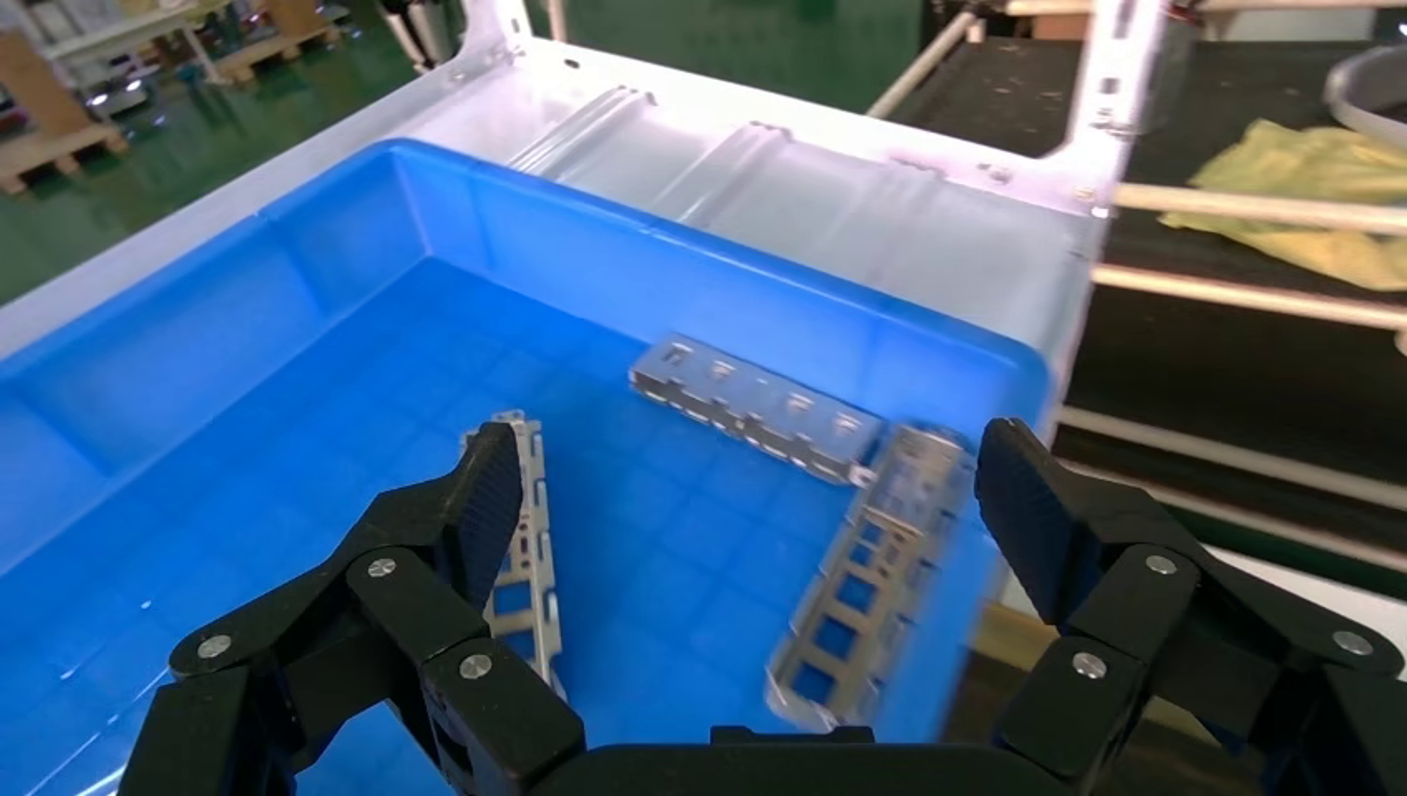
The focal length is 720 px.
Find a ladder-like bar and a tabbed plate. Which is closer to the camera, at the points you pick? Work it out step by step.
Ladder-like bar: at (863, 572), depth ≈ 27.6 cm
Tabbed plate: at (757, 408), depth ≈ 32.6 cm
Compare the depths: 27.6 < 32.6
Closer: ladder-like bar
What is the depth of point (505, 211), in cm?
37.0
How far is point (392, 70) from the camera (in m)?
3.530
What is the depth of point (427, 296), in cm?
40.4
